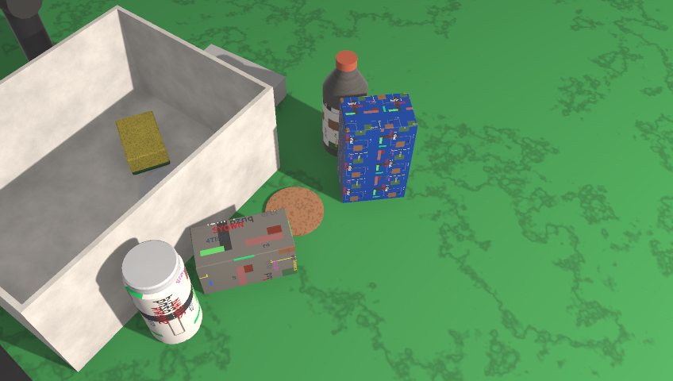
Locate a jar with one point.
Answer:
(162, 290)

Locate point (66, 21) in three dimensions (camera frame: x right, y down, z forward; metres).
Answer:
(-0.519, -0.326, 1.117)

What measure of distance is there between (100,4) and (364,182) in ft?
2.276

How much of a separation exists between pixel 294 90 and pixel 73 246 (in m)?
0.438

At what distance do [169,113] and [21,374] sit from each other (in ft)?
1.497

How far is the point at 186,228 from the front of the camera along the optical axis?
0.767m

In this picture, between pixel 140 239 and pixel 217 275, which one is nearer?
pixel 140 239

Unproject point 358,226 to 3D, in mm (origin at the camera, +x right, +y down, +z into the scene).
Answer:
(32, 53, 850)

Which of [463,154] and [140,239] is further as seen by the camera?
[463,154]

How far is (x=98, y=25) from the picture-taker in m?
0.857

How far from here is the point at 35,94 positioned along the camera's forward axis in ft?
2.701

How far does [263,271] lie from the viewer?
77.3 cm

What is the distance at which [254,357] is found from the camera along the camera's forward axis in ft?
2.397

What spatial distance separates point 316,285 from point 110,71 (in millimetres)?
475

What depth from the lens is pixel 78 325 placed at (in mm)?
670

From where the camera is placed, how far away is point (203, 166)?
2.391 feet

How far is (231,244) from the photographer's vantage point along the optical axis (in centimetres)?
74.4

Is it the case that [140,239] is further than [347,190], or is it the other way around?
[347,190]
